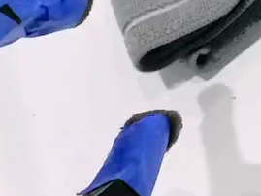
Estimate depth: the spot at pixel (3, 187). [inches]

11.2 in

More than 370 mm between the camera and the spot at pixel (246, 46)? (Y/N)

N

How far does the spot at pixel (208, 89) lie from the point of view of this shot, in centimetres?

20.5 cm

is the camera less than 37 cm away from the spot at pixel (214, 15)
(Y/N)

Y

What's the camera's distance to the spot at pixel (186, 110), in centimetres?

21.2 cm

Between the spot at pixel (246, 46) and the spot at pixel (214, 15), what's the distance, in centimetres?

2.9 cm

